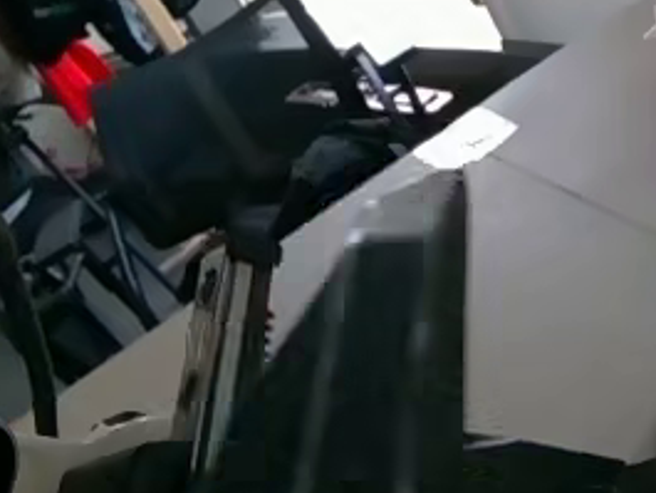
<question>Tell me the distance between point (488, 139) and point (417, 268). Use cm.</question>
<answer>66.2 cm or so.</answer>
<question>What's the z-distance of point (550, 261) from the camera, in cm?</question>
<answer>I'd estimate 52.7 cm.</answer>
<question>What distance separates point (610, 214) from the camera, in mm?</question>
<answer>532 mm.</answer>
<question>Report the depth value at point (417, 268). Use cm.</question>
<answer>About 7.6 cm.</answer>
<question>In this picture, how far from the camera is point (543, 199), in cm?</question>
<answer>About 59.4 cm from the camera.</answer>
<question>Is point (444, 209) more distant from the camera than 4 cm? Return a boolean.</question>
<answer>true</answer>
